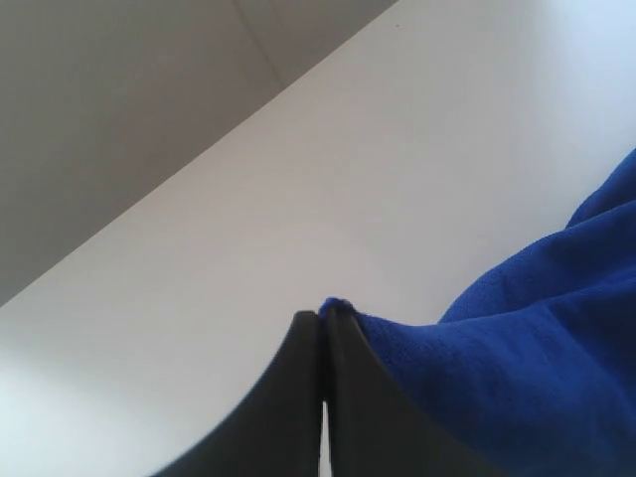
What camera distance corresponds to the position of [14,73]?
57.9 centimetres

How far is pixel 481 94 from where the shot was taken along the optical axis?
1.579ft

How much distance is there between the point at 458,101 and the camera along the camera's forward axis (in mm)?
489

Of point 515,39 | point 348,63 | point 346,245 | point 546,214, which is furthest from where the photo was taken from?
point 348,63

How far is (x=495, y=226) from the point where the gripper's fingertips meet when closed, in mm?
296

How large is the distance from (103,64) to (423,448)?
66.8cm

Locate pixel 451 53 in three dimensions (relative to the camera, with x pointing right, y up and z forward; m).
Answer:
(0.150, 0.181, 0.544)

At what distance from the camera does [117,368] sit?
460 mm

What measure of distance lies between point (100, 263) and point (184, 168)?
0.506ft

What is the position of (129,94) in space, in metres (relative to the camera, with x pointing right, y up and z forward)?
(-0.252, 0.164, 0.665)

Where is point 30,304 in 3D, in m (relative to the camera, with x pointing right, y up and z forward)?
(-0.341, -0.105, 0.589)

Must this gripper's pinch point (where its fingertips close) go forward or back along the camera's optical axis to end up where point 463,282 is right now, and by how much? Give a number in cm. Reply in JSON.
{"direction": "forward", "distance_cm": 24.1}

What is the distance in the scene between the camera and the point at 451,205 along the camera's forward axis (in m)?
0.411

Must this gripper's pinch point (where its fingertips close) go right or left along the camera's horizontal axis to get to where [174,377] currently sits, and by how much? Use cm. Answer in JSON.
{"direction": "left", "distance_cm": 12.4}

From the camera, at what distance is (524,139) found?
422 mm

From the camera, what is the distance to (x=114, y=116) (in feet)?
2.192

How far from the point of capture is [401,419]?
7.2 centimetres

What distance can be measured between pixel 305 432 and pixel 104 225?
0.738 meters

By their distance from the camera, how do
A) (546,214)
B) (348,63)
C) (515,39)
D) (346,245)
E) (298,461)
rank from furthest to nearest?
(348,63) → (515,39) → (346,245) → (546,214) → (298,461)

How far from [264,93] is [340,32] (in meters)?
0.156

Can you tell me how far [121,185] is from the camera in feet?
2.382

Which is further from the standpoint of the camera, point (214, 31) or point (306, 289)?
point (214, 31)

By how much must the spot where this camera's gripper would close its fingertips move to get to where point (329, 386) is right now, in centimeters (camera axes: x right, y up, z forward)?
(0.1, -0.1, -2.4)

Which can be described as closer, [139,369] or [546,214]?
[546,214]

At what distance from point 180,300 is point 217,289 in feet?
0.139

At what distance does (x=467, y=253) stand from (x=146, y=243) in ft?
1.196
